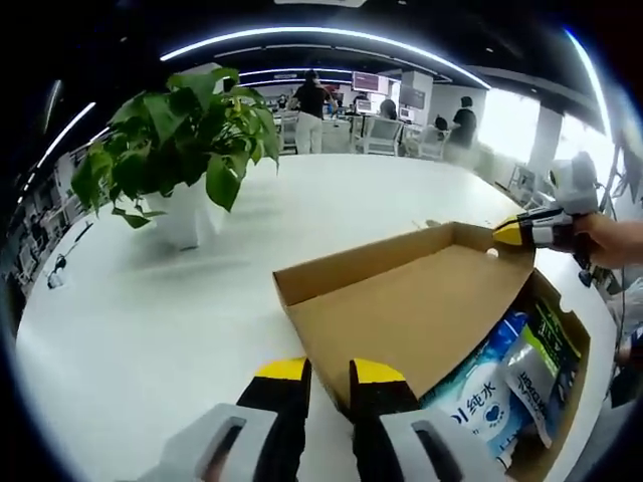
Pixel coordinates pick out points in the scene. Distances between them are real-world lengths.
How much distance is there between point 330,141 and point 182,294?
2.77 m

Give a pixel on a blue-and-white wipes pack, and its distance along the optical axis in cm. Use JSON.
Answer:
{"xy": [477, 397], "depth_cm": 11.9}

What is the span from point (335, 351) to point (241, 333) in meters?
0.12

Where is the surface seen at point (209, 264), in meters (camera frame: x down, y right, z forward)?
(0.006, -0.190, 0.291)

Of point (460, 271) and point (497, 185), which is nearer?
point (460, 271)

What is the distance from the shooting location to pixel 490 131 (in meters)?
2.94

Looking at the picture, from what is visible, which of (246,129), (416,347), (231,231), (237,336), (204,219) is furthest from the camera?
(231,231)

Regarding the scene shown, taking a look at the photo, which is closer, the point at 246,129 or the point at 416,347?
the point at 416,347

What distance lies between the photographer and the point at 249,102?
272mm

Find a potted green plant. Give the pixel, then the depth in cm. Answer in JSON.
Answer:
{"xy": [171, 151], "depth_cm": 17.3}

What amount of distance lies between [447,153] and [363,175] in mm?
2862

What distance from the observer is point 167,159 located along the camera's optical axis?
17.6 centimetres

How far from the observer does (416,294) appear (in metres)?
0.19

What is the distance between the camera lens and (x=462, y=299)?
17.4cm

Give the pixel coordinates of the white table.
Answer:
(151, 321)

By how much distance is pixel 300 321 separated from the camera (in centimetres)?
18.3

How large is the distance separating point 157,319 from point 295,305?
0.20 meters

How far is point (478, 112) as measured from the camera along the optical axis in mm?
3036

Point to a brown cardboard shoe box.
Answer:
[573, 331]

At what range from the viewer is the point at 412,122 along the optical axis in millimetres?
2712

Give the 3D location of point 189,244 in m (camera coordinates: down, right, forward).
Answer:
(-0.029, -0.252, 0.314)
